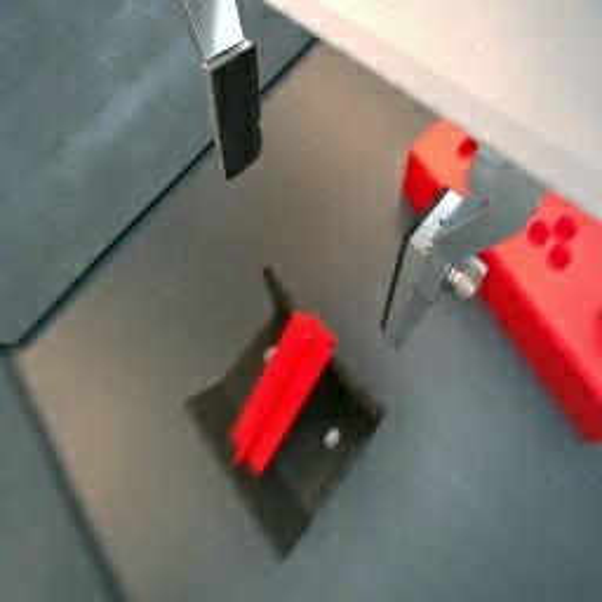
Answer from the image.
<question>The surface at column 266, row 464 — depth? Report lengths in centimetres. Reply in plain English.</question>
<answer>Along the camera's viewing axis, the surface at column 266, row 464 is 30.2 cm out.</answer>
<question>Find the distance between the surface at column 302, row 104 and the camera. Report lengths in centimetres. Reply in plain English.</question>
<answer>From the lens, the surface at column 302, row 104 is about 41.8 cm away.</answer>
<question>I'd like the distance from the camera to the surface at column 391, row 417. Report lengths in centimetres. Reply in plain English.</question>
<answer>From the lens, the surface at column 391, row 417 is about 31.4 cm away.</answer>
<question>how far between the fixture at pixel column 297, row 443 and the surface at column 459, row 532
Report lengths in centimetres. Reply in plain English.</question>
<answer>Between the fixture at pixel column 297, row 443 and the surface at column 459, row 532, the distance is 13.7 cm.</answer>
<question>From the camera's point of view, is the surface at column 433, row 549 or the surface at column 365, row 262 farther away? Reply in plain English.</question>
<answer>Depth comparison of the surface at column 365, row 262 and the surface at column 433, row 549: the farther is the surface at column 365, row 262.</answer>
<question>Kindly provide the distance between the surface at column 431, row 398 and the surface at column 302, row 104. Report lengths in centimetres. Reply in plain English.</question>
<answer>The 3D distance between the surface at column 431, row 398 and the surface at column 302, row 104 comes to 27.6 cm.</answer>
